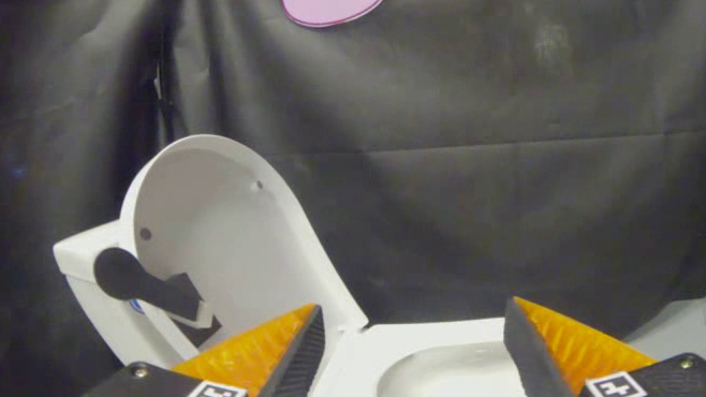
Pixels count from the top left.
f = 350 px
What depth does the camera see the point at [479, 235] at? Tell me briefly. I'd estimate 73.4 centimeters.
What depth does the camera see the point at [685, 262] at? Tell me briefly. I'd estimate 58.3 centimeters.
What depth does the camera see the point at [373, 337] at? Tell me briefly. I'd estimate 55.9 centimeters.
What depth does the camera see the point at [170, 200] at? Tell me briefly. I'd estimate 33.9 centimeters.
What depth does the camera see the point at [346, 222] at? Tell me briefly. I'd estimate 84.3 centimeters.
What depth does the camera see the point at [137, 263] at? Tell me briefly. I'd estimate 24.2 centimeters.
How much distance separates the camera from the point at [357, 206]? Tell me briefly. I'd estimate 81.7 centimeters.
